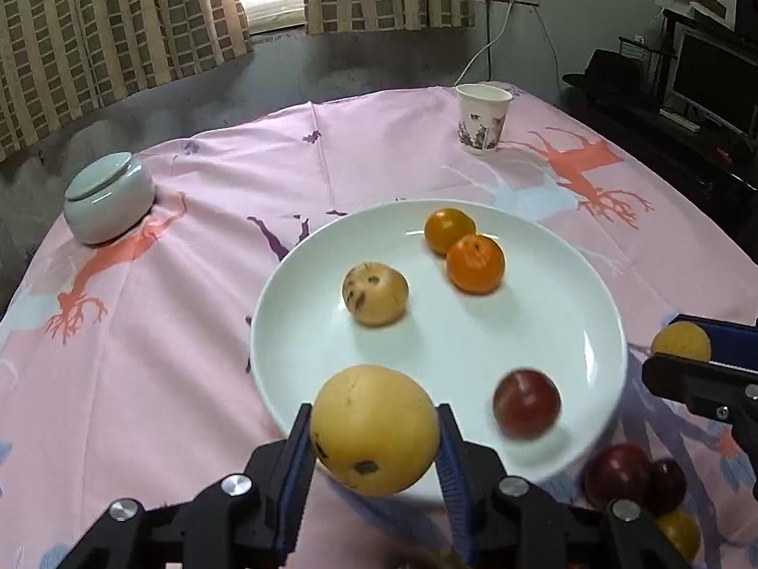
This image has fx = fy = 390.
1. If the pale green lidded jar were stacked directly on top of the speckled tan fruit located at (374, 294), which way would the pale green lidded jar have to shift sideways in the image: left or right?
Right.
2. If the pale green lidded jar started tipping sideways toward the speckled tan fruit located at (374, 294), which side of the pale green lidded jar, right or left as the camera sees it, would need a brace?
Right.
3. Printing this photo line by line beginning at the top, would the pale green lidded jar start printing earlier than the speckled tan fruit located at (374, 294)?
Yes.
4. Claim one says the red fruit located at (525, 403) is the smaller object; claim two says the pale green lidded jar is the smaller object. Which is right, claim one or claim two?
Claim one.
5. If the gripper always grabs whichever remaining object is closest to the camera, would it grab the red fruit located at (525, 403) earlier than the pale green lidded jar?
Yes.
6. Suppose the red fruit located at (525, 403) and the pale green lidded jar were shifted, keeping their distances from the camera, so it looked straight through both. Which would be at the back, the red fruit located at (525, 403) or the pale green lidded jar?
The pale green lidded jar.
